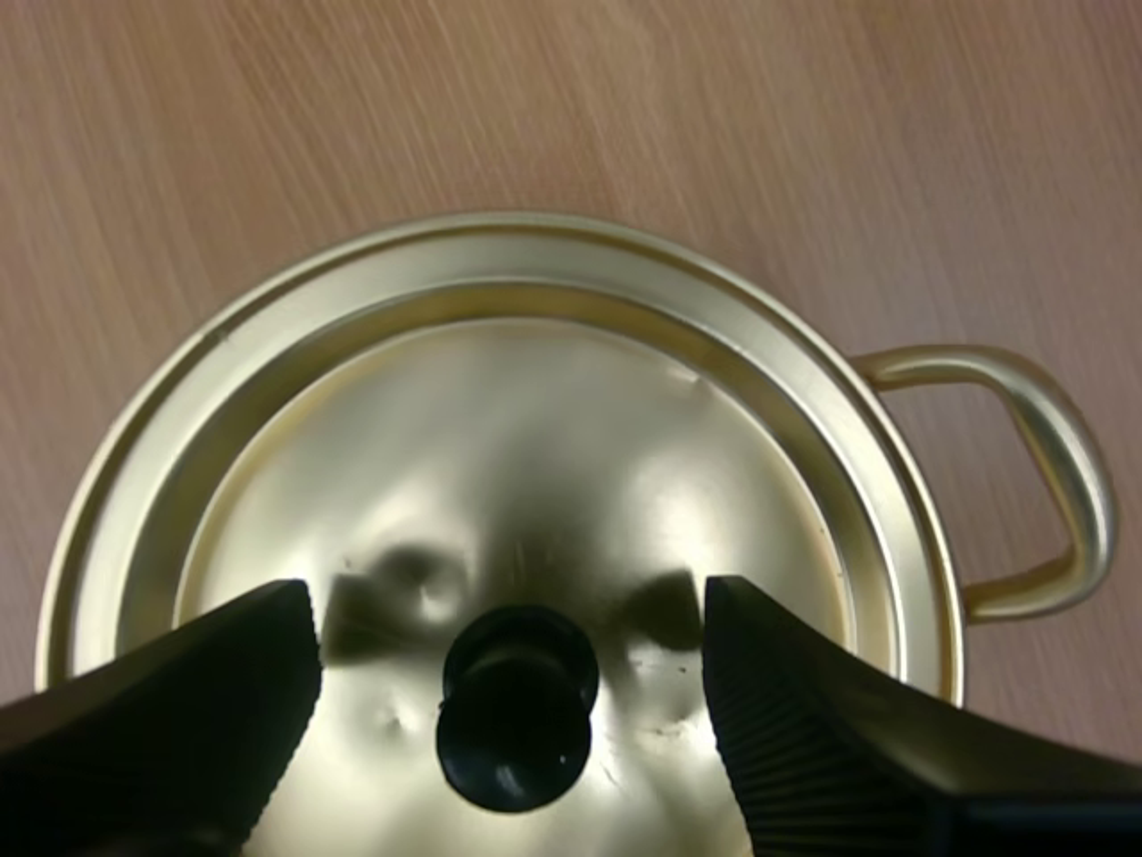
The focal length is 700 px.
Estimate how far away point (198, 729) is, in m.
0.090
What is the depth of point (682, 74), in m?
0.206
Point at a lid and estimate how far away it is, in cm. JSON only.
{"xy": [473, 415], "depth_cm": 14.1}
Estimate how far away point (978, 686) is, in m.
0.206
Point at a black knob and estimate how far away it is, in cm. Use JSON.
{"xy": [521, 668], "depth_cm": 10.7}
